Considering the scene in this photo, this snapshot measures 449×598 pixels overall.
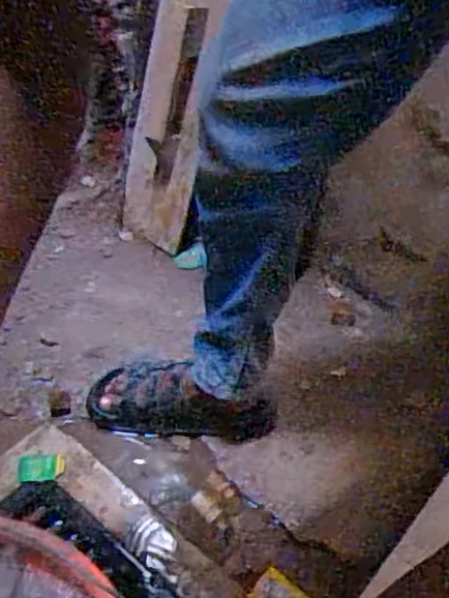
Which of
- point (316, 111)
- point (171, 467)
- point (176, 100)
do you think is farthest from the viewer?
point (176, 100)

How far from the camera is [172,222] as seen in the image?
1216 millimetres

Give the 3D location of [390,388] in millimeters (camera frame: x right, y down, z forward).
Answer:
(253, 137, 1050)

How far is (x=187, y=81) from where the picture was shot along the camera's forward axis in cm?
114.2

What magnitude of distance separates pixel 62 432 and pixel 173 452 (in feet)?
0.54

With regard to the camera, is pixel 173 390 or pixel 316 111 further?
pixel 173 390

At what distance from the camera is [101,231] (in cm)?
127.8

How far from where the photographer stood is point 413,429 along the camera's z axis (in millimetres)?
1003

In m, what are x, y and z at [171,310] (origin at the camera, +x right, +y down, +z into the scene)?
(-0.097, 0.022, 1.250)

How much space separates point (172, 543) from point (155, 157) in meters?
0.64

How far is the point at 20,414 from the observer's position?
99.3 cm

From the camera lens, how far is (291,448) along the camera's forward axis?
1027 mm

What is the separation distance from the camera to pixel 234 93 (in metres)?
0.65

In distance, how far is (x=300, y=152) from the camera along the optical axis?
2.244ft

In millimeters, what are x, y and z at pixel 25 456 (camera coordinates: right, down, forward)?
(-284, 225, 958)

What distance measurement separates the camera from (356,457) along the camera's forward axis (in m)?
1.01

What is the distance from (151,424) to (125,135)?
1.770ft

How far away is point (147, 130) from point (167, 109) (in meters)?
0.05

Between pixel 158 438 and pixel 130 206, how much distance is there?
47.1cm

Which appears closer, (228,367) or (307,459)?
(228,367)

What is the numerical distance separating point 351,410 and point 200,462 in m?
0.25

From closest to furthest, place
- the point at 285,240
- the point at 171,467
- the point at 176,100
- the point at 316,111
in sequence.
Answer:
1. the point at 316,111
2. the point at 285,240
3. the point at 171,467
4. the point at 176,100
